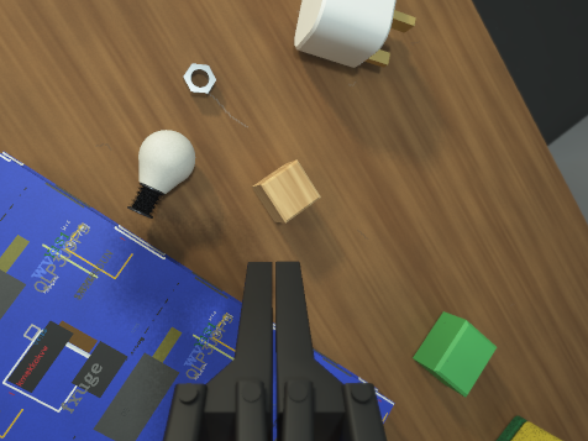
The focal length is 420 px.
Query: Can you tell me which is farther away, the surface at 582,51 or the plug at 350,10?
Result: The surface at 582,51.
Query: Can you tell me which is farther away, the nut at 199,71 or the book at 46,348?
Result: The nut.
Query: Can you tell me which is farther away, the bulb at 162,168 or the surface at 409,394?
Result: The surface at 409,394.
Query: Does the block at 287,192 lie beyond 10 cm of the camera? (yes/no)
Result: Yes.
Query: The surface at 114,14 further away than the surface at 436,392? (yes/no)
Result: No.
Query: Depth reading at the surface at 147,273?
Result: 17.1 cm.
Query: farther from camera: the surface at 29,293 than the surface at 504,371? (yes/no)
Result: No.
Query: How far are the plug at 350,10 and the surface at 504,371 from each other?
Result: 21.1 cm.
